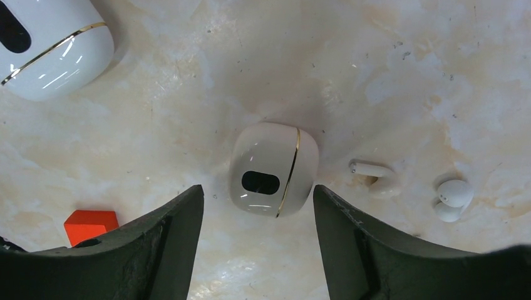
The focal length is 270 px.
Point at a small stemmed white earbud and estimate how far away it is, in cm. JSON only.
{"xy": [454, 190], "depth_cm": 15.7}
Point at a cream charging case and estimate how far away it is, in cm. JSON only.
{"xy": [275, 154], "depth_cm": 12.9}
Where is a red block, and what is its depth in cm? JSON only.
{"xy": [87, 223], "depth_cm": 16.2}
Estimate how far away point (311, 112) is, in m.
0.143
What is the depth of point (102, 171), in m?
0.159
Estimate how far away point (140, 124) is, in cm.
14.5
